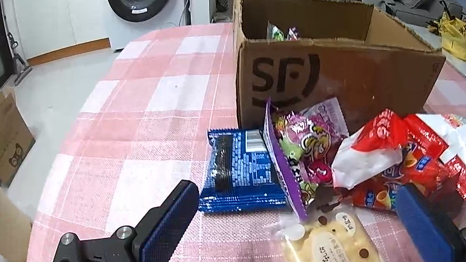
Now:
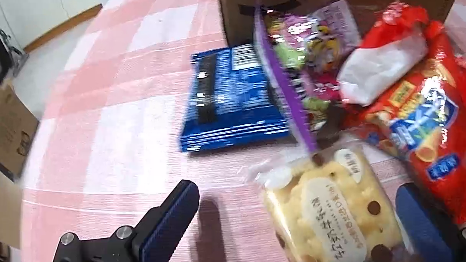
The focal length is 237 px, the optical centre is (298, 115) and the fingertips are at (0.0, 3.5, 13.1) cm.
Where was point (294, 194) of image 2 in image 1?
[306, 244]
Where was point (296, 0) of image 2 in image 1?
[298, 98]
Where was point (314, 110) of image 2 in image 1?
[307, 190]
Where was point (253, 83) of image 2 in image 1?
[260, 164]
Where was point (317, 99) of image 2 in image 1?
[309, 182]
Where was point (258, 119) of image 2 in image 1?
[264, 193]
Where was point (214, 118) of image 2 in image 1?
[229, 188]
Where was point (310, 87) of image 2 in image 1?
[305, 173]
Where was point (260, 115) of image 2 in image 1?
[266, 190]
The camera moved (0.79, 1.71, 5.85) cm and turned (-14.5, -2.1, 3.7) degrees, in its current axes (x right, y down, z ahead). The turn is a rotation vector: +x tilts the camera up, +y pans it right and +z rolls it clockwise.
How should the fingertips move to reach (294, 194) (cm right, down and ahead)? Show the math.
In image 1: (306, 244)
Lens distortion: too large to triangulate
Depth ≈ 12.8 cm
Right of the camera = (x − centre x) × depth / focal length = (294 − 298) × 12.8 / 237 = -0.2 cm
Down from the camera = (y − centre y) × depth / focal length = (194 − 115) × 12.8 / 237 = 4.3 cm
Offset = (right, down, depth) − fingertips = (-0.2, 4.3, 12.8) − (0.0, 3.5, 13.1) = (-0.2, 0.8, -0.3) cm
If I closed now, would that point be between the fingertips? yes
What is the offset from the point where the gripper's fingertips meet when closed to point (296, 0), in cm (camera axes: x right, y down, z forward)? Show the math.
In image 1: (298, 98)
Lens distortion: too large to triangulate
Depth ≈ 19.7 cm
Right of the camera ≈ -0.2 cm
Down from the camera ≈ -10.3 cm
Offset = (right, down, depth) − fingertips = (-0.2, -10.3, 19.7) − (0.0, 3.5, 13.1) = (-0.2, -13.8, 6.6) cm
If I closed now, would that point be between the fingertips? no
